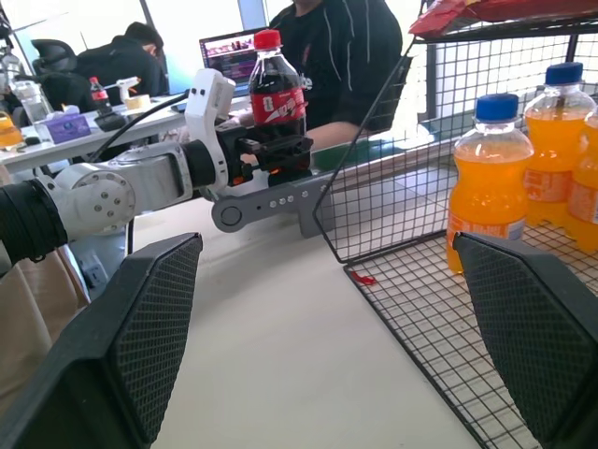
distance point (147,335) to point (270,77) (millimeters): 379
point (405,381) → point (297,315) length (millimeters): 111
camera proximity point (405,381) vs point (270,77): point (405,381)
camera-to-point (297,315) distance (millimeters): 336
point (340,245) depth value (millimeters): 425
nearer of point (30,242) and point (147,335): point (147,335)
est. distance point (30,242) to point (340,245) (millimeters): 295
